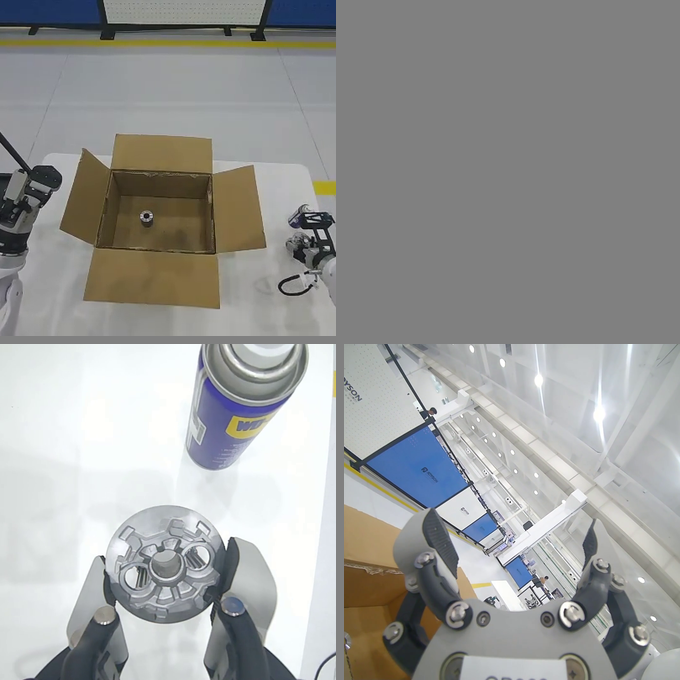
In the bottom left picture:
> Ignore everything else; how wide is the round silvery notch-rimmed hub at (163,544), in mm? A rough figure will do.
Width-wise, the round silvery notch-rimmed hub at (163,544) comes in at 52 mm.
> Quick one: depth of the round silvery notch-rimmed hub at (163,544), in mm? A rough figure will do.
Looking through the camera, the round silvery notch-rimmed hub at (163,544) is about 102 mm away.
